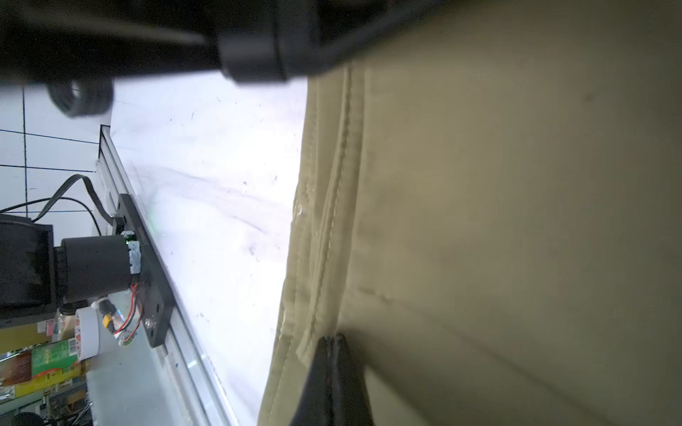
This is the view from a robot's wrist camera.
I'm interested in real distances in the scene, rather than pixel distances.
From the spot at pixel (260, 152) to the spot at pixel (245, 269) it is 72 mm.
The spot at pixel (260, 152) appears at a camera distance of 147 mm.
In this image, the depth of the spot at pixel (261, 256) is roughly 148 mm.
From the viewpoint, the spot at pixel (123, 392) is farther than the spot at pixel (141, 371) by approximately 67 mm.
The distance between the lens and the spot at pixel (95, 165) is 469 mm.
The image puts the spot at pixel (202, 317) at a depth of 201 mm.
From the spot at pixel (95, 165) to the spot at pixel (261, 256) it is 542 mm.
